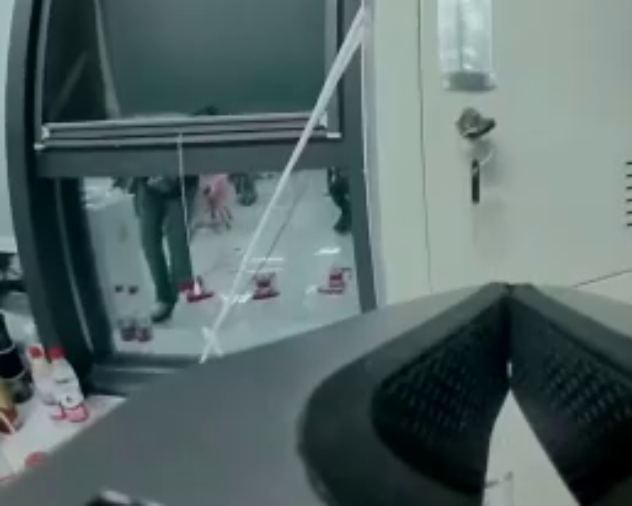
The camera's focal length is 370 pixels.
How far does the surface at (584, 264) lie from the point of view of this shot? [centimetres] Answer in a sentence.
Looking through the camera, the surface at (584, 264) is about 25.7 cm away.
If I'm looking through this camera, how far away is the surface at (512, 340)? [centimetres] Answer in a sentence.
The z-distance from the camera to the surface at (512, 340) is 10.5 cm.
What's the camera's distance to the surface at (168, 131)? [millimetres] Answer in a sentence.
The surface at (168, 131) lies at roughly 950 mm from the camera.
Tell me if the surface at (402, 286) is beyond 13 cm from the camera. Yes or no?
yes
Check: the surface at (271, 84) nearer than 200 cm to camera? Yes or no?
yes
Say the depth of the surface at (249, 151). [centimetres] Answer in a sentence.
From where the picture was taken, the surface at (249, 151) is about 94.2 cm away.
